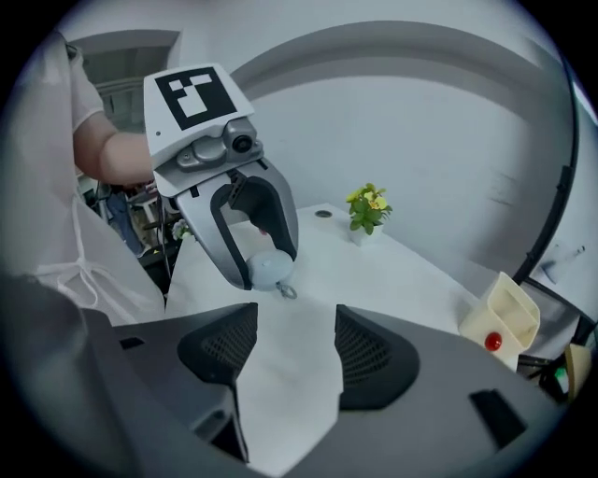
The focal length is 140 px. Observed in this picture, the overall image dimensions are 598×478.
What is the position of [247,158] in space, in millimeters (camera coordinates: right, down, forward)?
(-50, -76, 121)

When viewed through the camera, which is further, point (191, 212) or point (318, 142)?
point (318, 142)

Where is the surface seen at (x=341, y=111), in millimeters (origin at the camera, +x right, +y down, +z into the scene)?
(180, -535, 466)

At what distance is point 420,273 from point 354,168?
1.633ft

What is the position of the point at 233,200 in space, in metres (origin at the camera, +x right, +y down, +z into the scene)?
(-0.080, -0.046, 0.160)

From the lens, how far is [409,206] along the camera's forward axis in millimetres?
514

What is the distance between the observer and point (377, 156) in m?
0.49

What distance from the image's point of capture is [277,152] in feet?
2.44

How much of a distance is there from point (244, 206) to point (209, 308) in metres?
0.20

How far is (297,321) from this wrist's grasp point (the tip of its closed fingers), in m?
0.13

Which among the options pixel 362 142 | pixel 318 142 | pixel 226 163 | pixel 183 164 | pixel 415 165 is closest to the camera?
pixel 183 164

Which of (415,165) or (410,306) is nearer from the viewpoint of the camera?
(410,306)

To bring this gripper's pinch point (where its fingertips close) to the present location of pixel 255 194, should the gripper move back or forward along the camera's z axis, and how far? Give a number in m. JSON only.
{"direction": "forward", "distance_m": 0.042}

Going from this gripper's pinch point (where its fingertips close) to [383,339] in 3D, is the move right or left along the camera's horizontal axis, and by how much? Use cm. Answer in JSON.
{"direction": "right", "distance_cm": 4.2}

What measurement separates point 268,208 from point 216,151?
77 mm

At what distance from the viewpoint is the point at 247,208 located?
172 millimetres

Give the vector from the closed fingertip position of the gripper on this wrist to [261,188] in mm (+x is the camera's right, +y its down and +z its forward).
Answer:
(-32, -104, 32)

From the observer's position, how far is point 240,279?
113 mm

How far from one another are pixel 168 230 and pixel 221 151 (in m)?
1.44

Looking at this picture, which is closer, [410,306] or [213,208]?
[213,208]

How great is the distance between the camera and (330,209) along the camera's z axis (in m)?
0.58

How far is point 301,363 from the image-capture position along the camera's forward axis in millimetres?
156

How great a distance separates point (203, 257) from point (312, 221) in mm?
363

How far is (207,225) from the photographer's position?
0.333ft

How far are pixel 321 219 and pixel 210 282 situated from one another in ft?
1.30

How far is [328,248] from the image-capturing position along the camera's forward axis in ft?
1.20

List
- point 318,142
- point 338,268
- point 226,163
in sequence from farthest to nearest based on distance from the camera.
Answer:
point 318,142 → point 338,268 → point 226,163
